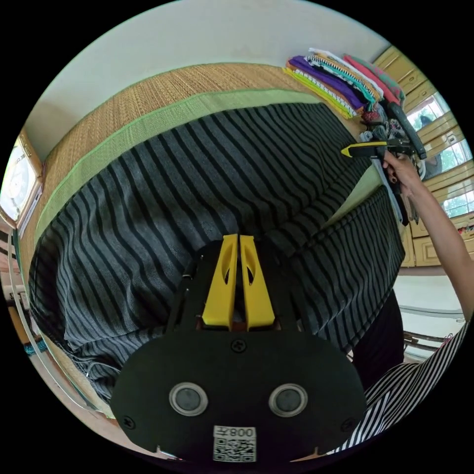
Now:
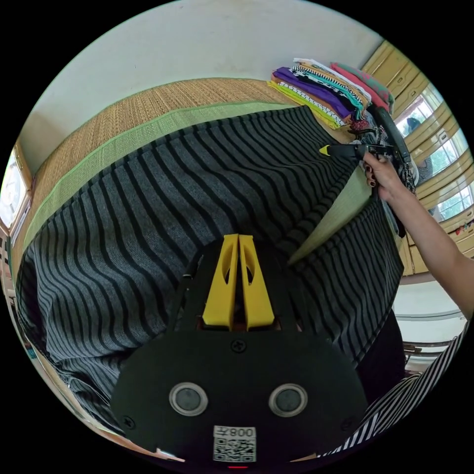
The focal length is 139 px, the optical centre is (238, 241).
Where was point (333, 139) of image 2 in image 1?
[346, 130]
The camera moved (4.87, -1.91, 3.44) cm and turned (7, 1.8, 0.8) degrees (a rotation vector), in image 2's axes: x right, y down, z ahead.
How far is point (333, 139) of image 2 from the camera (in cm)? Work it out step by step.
In image 1: (346, 130)
Lens distortion: too large to triangulate
Depth ≈ 32.0 cm
